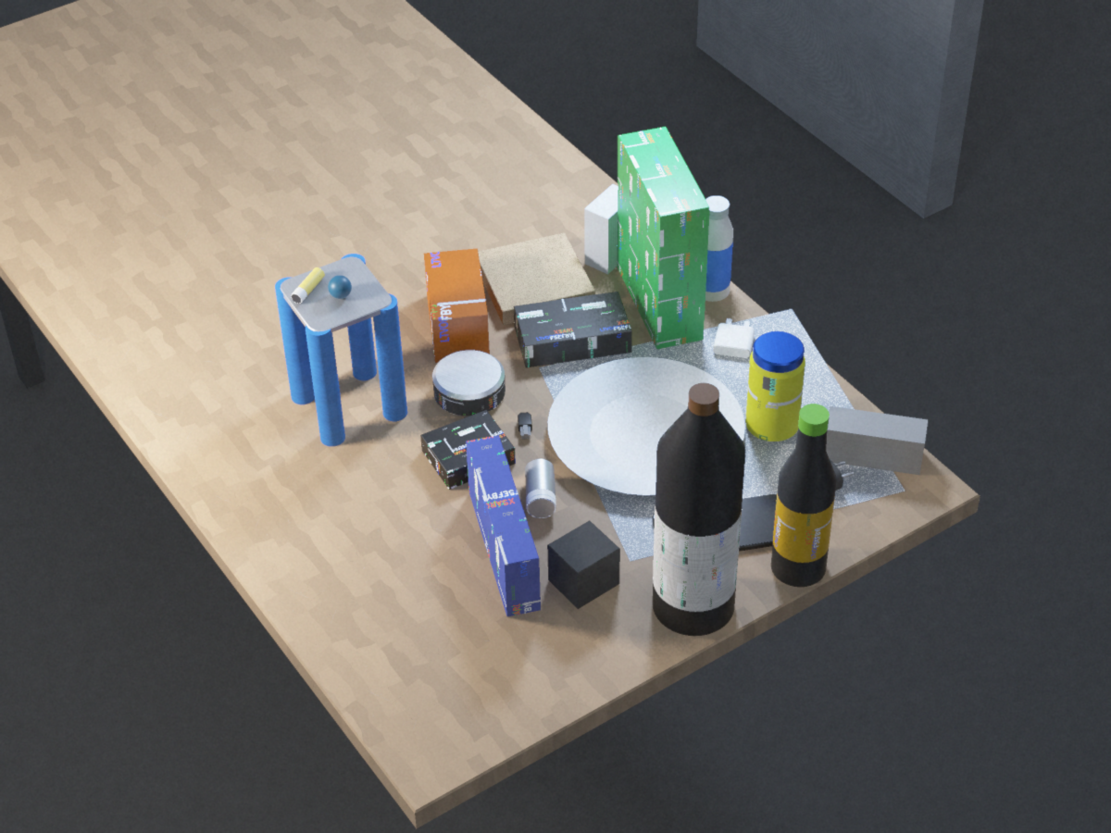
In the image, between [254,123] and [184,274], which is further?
[254,123]

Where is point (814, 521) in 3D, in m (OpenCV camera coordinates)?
(0.269, 0.109, 2.092)

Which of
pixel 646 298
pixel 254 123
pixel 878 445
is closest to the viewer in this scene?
pixel 878 445

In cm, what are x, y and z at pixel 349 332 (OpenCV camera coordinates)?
(-24.2, -9.8, 236.0)

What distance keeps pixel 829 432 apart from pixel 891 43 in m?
1.78

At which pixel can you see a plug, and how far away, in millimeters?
(525, 425), 2331 millimeters

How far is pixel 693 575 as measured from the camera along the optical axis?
2050 millimetres

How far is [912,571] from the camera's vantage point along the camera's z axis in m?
3.34

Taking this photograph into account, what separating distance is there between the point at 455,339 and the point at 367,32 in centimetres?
72.8

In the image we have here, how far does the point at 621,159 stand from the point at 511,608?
598 millimetres

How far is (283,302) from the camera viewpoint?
89.24 inches

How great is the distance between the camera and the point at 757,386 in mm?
2266

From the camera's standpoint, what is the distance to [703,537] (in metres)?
2.01

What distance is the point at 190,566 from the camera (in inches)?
132.68

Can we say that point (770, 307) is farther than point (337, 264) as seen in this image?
Yes

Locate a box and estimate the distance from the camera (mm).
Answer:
[532, 274], 2506 mm

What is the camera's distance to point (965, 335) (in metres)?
3.75

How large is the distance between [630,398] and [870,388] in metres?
1.37

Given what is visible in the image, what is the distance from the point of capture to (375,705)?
6.751ft
